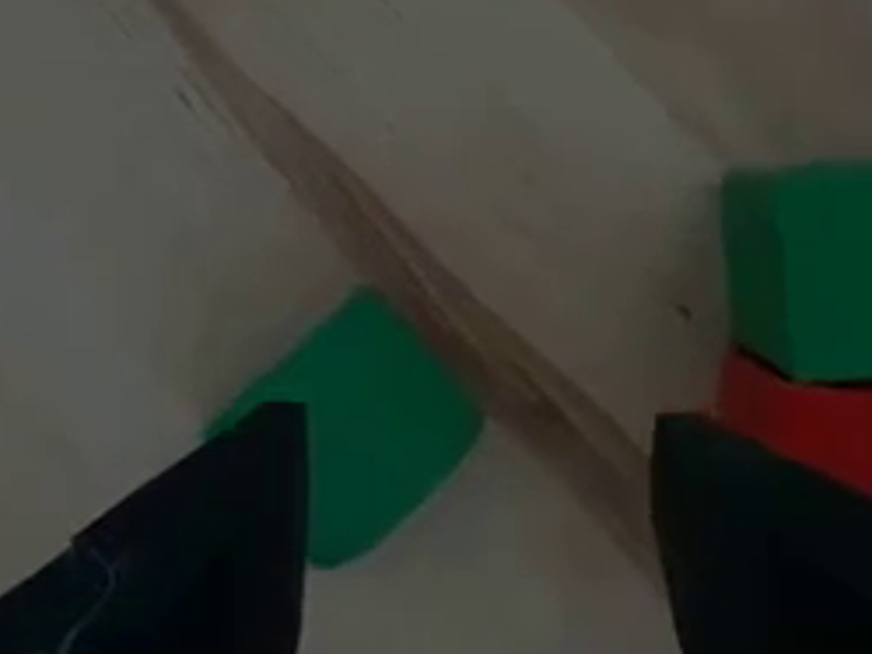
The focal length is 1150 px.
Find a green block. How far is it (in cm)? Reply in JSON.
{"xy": [358, 421], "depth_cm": 17.6}
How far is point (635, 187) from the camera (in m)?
0.189
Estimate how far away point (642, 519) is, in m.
0.193
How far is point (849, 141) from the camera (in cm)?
18.7
